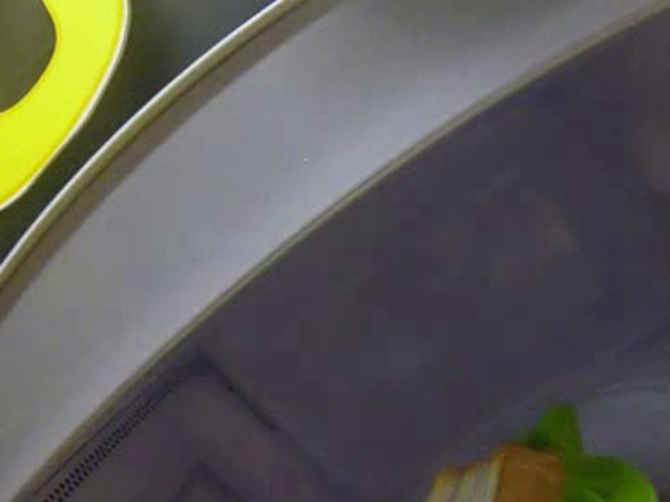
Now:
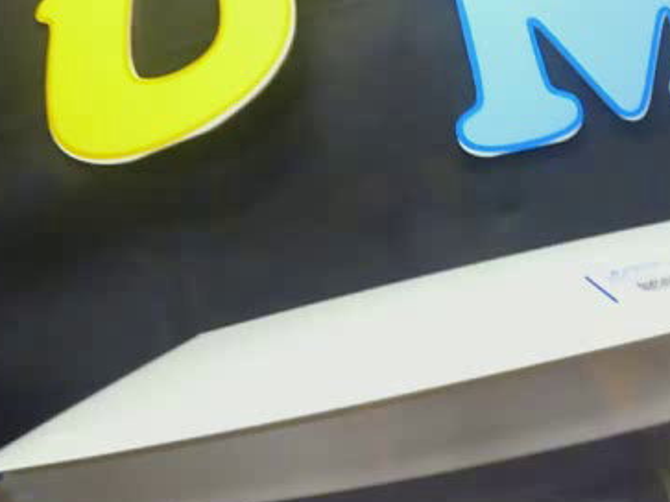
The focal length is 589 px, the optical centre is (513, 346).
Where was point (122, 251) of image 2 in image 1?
hidden
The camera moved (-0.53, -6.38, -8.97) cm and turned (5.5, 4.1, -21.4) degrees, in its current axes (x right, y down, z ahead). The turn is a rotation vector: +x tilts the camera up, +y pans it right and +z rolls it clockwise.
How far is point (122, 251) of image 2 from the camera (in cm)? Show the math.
Same point in image 1: hidden, so can't triangulate
Depth by eye ≈ 45.5 cm
